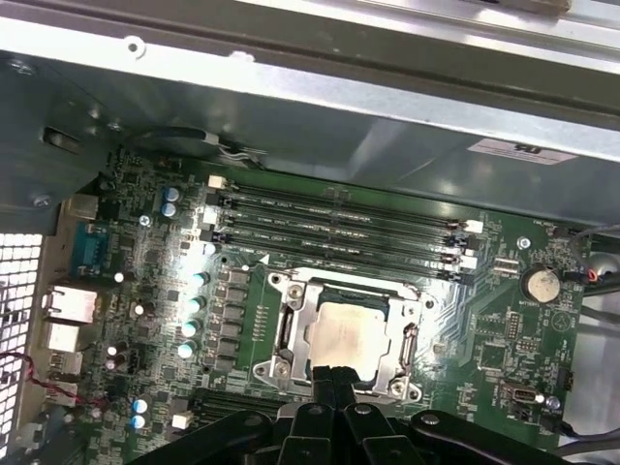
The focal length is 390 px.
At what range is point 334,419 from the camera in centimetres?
11.6

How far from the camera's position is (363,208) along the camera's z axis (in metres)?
0.231

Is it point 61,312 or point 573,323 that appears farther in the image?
point 573,323

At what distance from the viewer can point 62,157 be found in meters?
0.151

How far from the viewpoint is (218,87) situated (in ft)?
0.271

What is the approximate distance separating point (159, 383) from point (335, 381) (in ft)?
0.442

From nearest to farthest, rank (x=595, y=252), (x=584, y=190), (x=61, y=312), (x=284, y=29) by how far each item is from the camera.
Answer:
(x=284, y=29) < (x=584, y=190) < (x=61, y=312) < (x=595, y=252)

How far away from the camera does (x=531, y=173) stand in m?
0.147

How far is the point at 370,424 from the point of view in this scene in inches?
4.21

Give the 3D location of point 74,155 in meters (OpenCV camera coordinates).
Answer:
(-0.097, -0.034, 0.158)

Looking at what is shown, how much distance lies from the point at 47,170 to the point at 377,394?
20.2 cm

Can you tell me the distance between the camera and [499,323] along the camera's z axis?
0.235 metres

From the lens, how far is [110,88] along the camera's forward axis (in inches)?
5.29

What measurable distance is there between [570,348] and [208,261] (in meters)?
0.229

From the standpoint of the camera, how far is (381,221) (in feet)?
0.758

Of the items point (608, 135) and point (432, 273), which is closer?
point (608, 135)

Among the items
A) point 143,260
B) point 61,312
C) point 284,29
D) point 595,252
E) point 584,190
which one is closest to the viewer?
point 284,29

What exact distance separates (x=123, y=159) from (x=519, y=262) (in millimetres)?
248

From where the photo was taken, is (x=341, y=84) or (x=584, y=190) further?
(x=584, y=190)

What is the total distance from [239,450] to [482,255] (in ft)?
0.622

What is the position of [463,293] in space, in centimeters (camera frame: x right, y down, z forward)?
(9.5, 3.4, 23.4)

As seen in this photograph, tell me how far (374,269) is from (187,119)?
0.133m

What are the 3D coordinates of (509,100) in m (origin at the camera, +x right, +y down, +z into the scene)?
(0.044, -0.030, 0.083)
